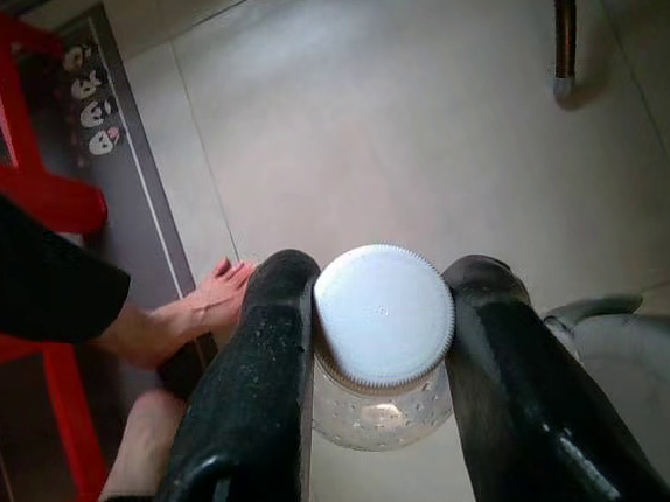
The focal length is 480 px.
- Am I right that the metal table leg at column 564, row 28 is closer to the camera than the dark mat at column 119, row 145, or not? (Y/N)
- Y
